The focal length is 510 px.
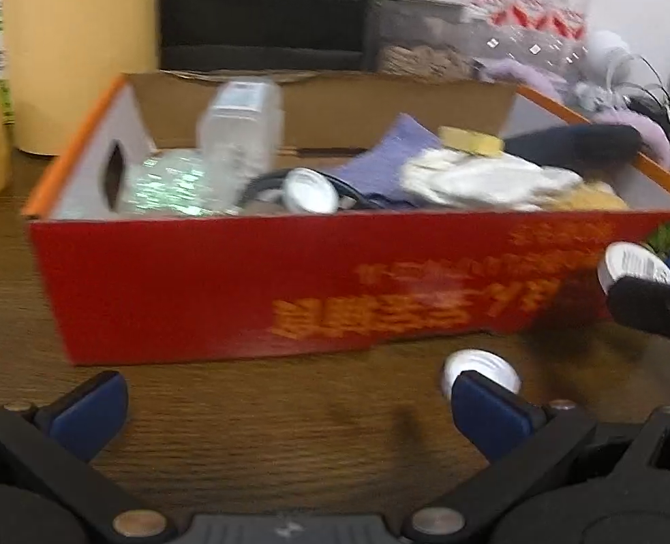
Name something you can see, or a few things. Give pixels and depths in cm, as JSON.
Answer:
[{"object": "red box", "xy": [362, 293], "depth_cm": 19.4}]

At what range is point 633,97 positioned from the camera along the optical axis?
0.629m

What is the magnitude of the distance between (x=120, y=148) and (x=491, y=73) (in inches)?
13.74

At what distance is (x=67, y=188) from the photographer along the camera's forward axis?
0.604 feet

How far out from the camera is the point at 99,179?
22.9 cm

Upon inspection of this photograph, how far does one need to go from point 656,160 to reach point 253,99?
0.392 meters

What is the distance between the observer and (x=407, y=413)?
0.192 meters

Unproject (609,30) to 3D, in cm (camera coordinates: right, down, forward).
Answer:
(41.4, -34.7, 61.0)

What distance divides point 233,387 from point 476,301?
10.7 centimetres

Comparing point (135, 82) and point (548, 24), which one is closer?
point (135, 82)

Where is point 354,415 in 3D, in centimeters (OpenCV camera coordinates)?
(0.8, 5.5, 18.9)

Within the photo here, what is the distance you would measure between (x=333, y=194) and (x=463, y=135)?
0.081 m

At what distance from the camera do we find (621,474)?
6.9 centimetres

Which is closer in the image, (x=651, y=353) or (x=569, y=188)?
(x=569, y=188)

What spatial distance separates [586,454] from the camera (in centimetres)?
8.4

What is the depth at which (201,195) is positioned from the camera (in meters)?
0.232

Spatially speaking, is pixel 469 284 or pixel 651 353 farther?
pixel 651 353

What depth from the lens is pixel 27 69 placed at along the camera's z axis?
12.65 inches
